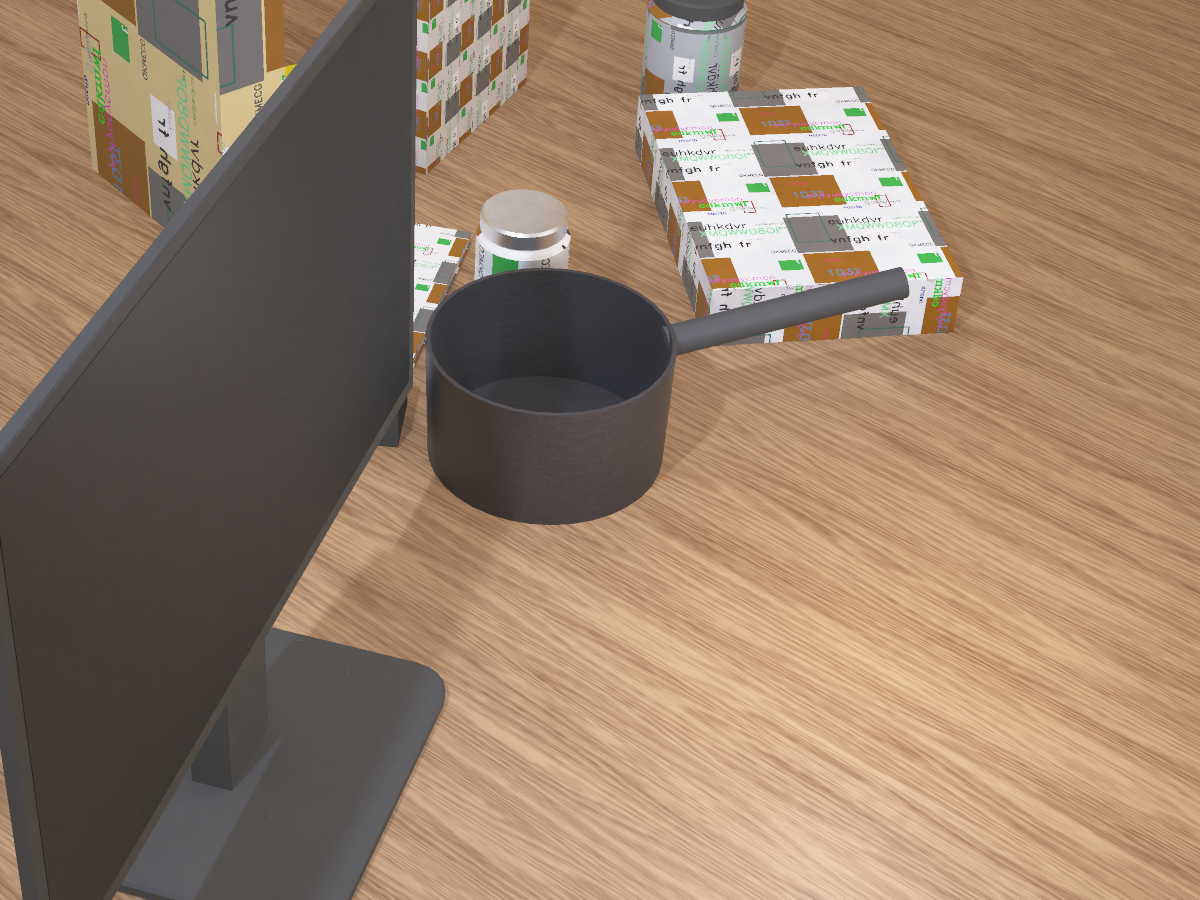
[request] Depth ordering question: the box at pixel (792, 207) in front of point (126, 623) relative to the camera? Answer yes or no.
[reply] no
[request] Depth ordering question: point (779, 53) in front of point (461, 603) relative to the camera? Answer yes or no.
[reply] no
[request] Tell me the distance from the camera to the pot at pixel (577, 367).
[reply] 1.64m
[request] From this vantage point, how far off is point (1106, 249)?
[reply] 1.84m
